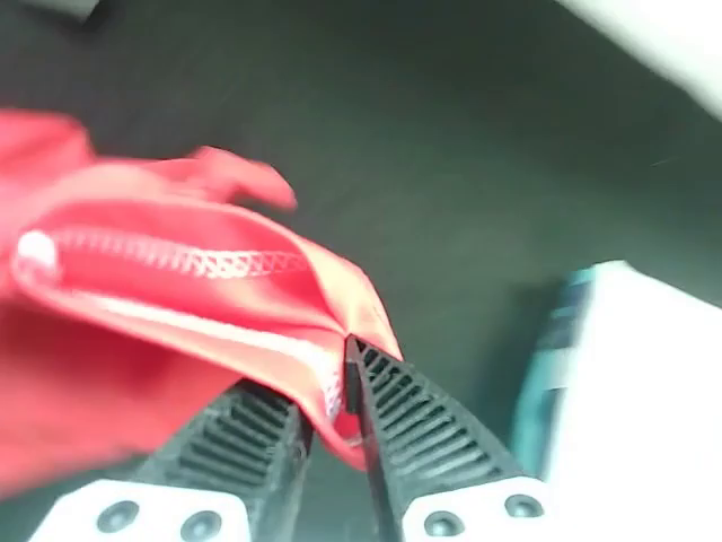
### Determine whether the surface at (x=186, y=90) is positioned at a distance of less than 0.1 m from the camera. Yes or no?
No.

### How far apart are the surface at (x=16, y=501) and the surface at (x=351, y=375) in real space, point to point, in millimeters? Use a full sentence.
Between the surface at (x=16, y=501) and the surface at (x=351, y=375), the distance is 213 mm.

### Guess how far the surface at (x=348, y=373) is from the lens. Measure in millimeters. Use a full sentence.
Measured from the camera, the surface at (x=348, y=373) is 121 mm away.

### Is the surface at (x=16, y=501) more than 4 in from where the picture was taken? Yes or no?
Yes.

